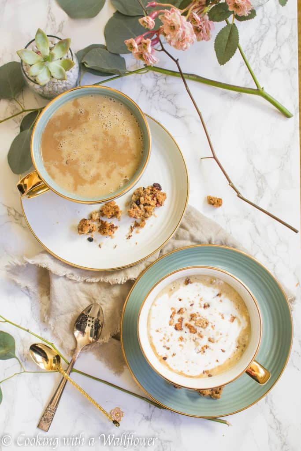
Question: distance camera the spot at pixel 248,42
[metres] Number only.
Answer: 0.603

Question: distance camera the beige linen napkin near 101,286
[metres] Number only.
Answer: 0.581

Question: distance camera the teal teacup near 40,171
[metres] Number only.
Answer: 0.529

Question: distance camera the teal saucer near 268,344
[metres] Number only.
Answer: 0.567

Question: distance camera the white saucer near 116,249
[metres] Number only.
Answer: 0.574

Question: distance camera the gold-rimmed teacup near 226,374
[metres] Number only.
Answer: 0.540

